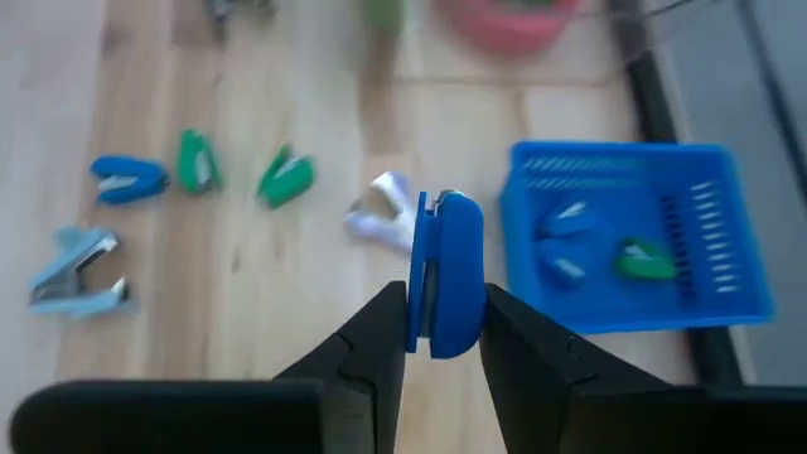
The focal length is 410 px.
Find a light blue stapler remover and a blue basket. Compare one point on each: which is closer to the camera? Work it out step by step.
Light blue stapler remover: at (59, 296), depth ≈ 22.3 cm
Blue basket: at (660, 189), depth ≈ 30.5 cm
Comparison: 22.3 < 30.5
Closer to the camera: light blue stapler remover
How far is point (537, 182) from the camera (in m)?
0.285
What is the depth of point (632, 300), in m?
0.286
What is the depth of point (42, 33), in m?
0.275
